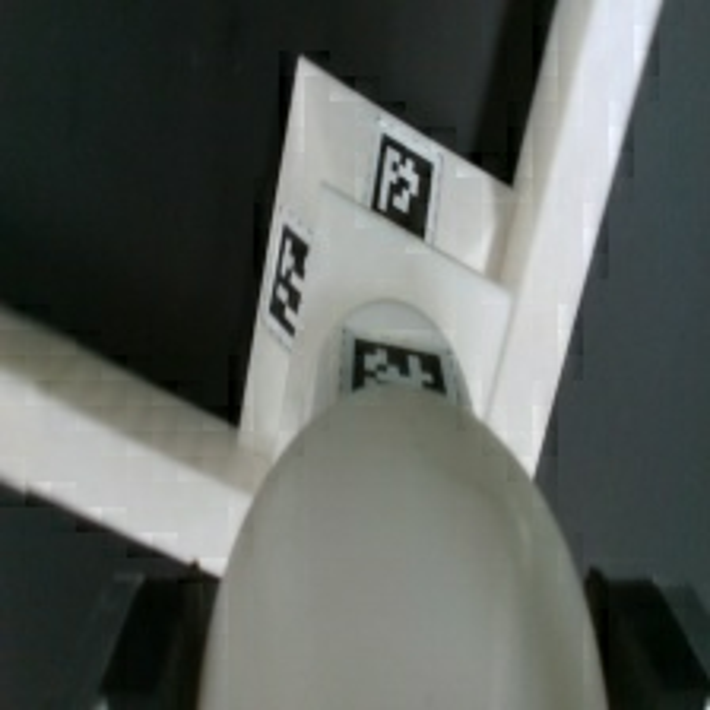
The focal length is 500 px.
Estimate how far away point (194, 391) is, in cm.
20.3
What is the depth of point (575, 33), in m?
0.16
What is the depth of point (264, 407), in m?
0.19
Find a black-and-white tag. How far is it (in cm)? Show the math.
Position in the image: (404, 179)
Endpoints: (372, 178), (435, 186)
Apparent span = √((435 − 372)² + (186 − 178)²) = 64 px
Physical span ≈ 2.3 cm
Distance = focal length × physical span ÷ apparent span = 500 × 2.3 ÷ 64 = 18.0 cm
